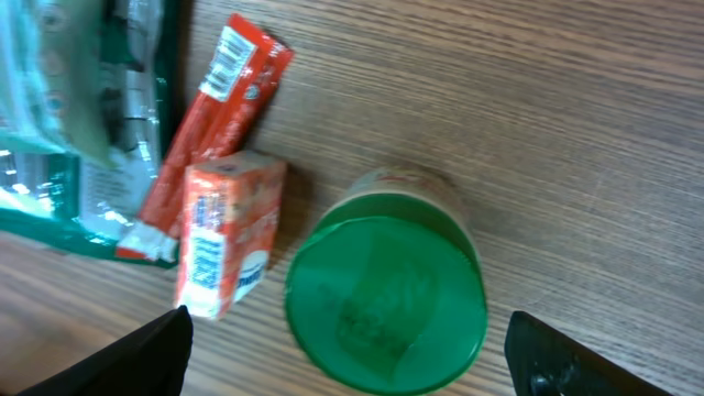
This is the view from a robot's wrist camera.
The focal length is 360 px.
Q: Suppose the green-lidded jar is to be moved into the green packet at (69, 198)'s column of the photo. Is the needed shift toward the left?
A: yes
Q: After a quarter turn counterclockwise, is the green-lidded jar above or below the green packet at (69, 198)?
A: above
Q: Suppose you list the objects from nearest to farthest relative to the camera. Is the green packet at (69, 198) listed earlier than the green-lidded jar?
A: no
